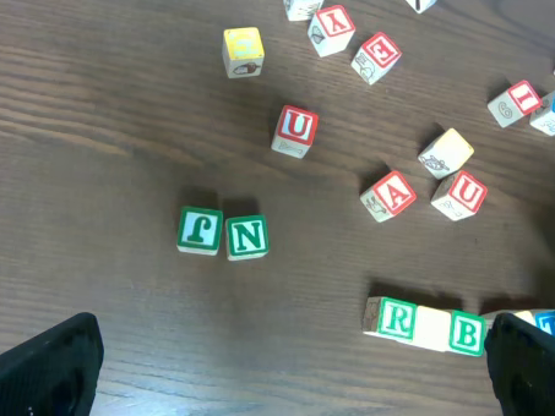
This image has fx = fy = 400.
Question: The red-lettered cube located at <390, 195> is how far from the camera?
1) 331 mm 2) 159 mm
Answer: 1

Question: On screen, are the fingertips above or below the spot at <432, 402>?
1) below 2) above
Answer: 2

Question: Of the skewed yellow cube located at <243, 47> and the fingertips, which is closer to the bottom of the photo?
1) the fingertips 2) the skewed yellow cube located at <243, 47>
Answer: 1

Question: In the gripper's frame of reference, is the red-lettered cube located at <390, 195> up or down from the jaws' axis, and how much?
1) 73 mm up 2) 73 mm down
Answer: 2

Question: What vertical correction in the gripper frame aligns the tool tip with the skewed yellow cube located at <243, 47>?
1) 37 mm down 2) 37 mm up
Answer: 2

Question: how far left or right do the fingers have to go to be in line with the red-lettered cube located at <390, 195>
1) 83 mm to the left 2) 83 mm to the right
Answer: 2

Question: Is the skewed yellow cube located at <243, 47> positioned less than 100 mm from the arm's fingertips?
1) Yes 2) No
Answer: 2

